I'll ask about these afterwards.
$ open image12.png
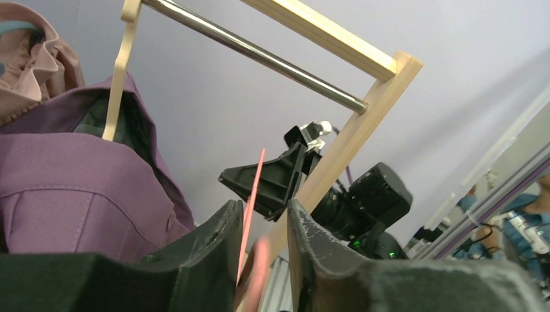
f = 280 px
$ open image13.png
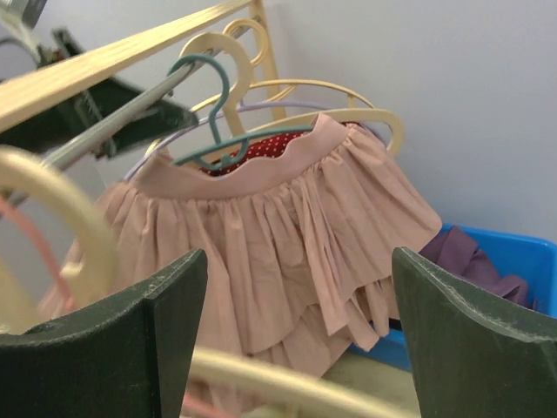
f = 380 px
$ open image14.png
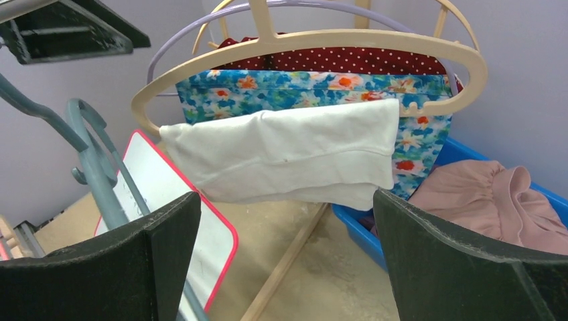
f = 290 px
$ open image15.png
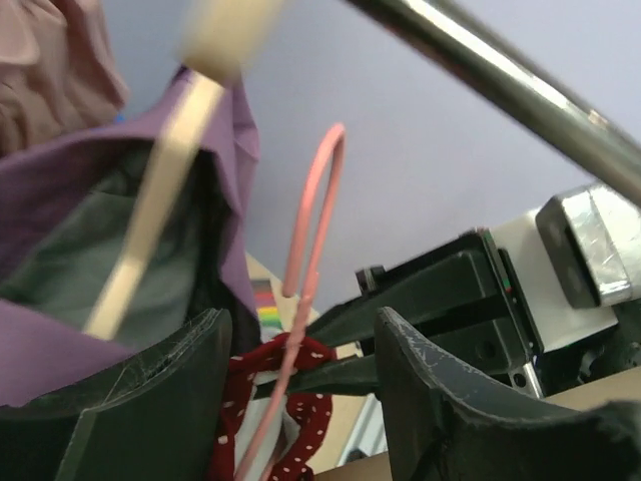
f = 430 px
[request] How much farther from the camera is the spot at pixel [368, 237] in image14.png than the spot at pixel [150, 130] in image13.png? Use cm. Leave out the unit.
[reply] 16.4
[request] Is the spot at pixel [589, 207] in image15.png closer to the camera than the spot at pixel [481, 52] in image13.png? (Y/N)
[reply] Y.
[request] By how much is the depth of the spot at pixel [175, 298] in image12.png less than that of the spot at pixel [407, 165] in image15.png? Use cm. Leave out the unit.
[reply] 55.3
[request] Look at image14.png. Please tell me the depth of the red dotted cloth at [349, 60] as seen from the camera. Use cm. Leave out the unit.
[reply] 40.5
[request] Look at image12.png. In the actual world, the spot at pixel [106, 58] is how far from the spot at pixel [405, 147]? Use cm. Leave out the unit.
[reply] 79.6
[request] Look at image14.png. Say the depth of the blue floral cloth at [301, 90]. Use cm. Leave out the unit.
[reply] 36.8
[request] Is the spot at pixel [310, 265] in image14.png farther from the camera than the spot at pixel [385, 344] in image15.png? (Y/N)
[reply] Y.
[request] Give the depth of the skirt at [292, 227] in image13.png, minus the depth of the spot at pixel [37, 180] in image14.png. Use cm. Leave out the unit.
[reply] -30.9
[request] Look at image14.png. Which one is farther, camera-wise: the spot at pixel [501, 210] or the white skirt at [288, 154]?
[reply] spot at pixel [501, 210]
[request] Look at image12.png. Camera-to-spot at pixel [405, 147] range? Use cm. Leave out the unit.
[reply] 68.4
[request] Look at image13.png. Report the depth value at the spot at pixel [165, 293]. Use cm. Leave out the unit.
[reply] 10.5
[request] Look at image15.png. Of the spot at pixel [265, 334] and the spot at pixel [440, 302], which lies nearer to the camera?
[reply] spot at pixel [440, 302]
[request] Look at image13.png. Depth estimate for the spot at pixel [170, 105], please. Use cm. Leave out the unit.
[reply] 33.6
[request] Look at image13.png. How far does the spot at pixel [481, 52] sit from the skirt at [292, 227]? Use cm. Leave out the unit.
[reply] 45.0
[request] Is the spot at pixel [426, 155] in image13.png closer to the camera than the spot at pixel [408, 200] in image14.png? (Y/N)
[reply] N.
